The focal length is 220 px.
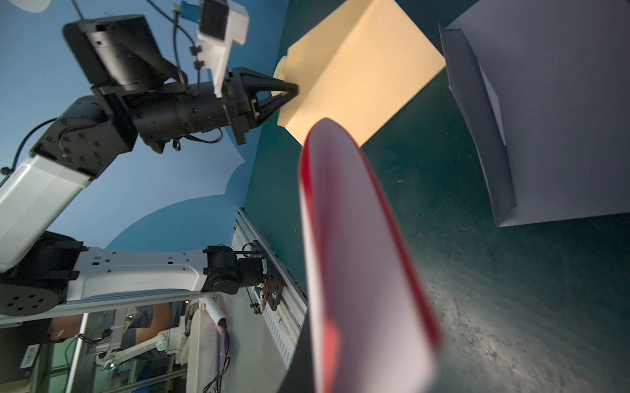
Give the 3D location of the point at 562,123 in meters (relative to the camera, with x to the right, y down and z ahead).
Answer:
(0.197, -0.045, 0.176)

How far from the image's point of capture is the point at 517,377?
0.579 ft

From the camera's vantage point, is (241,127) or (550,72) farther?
(241,127)

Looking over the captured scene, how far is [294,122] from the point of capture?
34.1 cm

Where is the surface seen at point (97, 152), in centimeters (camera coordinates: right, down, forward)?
(-25.9, -3.6, 26.2)

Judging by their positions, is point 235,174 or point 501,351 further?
point 235,174

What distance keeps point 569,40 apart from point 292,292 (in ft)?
1.590

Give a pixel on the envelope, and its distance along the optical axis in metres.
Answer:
(358, 67), 0.286 metres

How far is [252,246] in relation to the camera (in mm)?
626

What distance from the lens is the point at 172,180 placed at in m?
0.668

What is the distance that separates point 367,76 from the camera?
28.9 cm

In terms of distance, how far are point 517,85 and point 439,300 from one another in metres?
0.207

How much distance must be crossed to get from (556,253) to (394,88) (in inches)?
8.71

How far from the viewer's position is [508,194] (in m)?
0.197

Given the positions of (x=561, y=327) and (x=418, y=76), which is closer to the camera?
(x=561, y=327)

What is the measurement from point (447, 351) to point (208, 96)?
1.207 feet

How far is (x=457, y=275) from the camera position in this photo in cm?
22.0

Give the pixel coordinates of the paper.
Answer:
[358, 255]

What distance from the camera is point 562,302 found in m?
0.163
